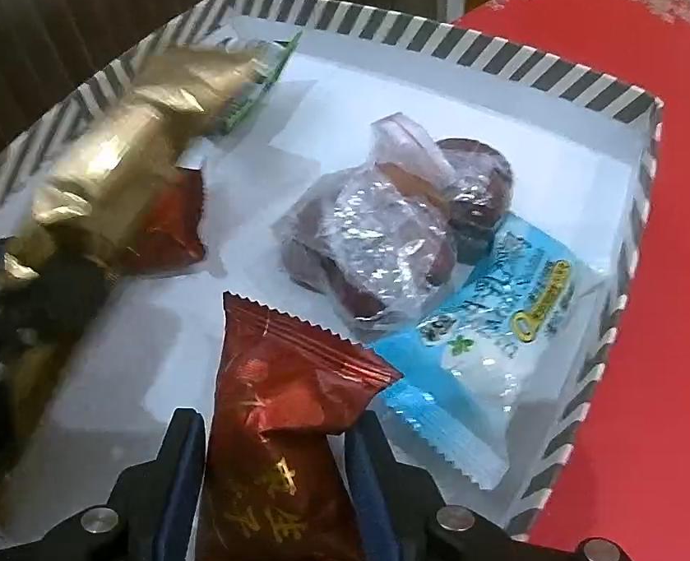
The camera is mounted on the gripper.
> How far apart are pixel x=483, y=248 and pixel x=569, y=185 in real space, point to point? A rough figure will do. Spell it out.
seven centimetres
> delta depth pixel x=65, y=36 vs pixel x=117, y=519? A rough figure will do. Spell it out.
twenty-three centimetres
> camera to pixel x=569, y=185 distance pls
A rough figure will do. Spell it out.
nineteen centimetres
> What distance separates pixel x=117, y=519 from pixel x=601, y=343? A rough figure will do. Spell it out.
eleven centimetres
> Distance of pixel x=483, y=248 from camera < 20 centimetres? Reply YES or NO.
YES
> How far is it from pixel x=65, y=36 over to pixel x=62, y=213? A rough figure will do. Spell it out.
twenty-seven centimetres
